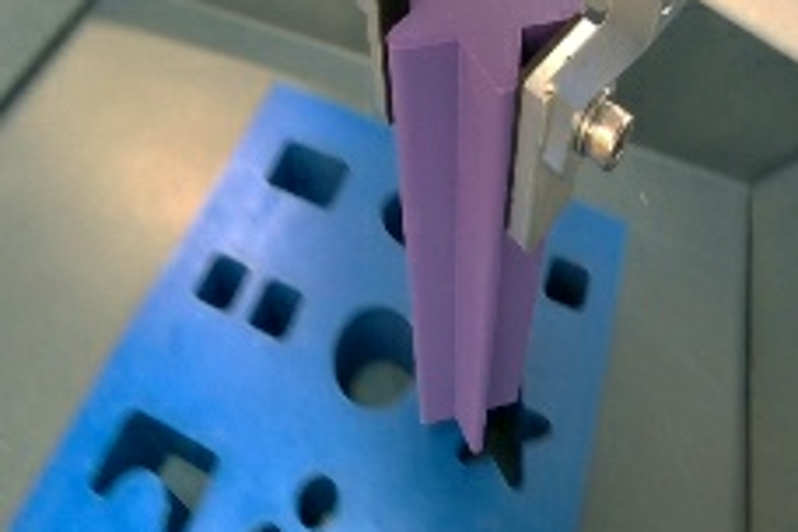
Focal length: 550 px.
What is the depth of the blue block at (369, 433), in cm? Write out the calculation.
Actual size: about 23.0 cm
Opposite edges: (126, 334), (577, 518)
Apparent size = sqrt((577 - 126)^2 + (518 - 334)^2) = 487 px
Depth = focal length * actual size / apparent size = 550 * 23.0 / 487 = 26.0 cm
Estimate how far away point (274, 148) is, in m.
0.330
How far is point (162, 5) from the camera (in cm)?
45.9
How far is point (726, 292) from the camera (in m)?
0.354
